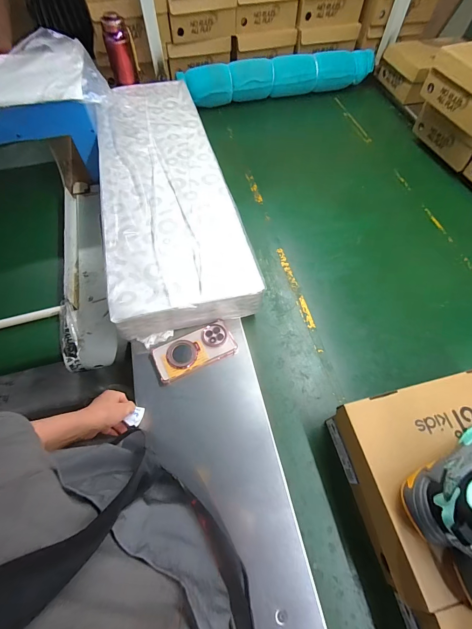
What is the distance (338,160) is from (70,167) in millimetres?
897

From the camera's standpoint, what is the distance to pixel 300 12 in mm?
1081

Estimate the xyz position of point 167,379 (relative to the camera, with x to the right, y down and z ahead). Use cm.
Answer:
(-13.2, 12.5, 56.2)

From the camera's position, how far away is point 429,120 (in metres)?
0.935

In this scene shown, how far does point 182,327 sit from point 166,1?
3.604 ft

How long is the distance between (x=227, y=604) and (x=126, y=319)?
43.3 cm

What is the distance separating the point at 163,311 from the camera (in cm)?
56.0

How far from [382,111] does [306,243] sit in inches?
31.45

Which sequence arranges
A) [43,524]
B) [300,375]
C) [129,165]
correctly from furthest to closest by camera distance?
[129,165], [300,375], [43,524]

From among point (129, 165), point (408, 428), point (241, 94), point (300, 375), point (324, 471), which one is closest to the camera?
point (408, 428)

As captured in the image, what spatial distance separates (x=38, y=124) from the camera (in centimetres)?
77.9

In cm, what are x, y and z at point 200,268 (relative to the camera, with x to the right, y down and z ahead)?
(-7.2, -9.5, 60.2)

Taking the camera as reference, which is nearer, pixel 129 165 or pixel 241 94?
pixel 129 165

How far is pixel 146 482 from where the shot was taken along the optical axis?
0.716ft

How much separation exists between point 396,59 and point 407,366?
1.199 metres

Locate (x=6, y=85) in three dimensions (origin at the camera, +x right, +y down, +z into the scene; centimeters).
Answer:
(-65.0, -65.0, 83.0)

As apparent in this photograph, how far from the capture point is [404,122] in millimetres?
1095

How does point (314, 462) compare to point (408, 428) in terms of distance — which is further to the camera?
point (314, 462)

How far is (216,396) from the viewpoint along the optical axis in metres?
0.553

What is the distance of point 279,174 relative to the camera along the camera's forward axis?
937mm

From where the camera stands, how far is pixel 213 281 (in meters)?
0.588

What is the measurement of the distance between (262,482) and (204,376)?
209 millimetres

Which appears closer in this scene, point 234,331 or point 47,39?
point 234,331
